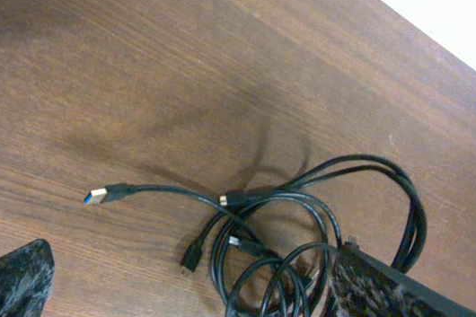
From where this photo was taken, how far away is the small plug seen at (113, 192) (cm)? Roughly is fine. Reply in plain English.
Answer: Around 24 centimeters.
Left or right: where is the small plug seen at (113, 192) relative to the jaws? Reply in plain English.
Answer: The small plug seen at (113, 192)? left.
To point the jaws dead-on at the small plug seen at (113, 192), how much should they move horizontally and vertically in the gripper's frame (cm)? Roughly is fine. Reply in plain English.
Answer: The gripper should go 7 centimeters left and 6 centimeters down.
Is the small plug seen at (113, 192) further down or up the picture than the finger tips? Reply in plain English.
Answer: The small plug seen at (113, 192) is further up in the picture.
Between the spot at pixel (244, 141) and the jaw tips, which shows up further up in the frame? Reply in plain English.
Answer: In the frame, the spot at pixel (244, 141) appears further up.
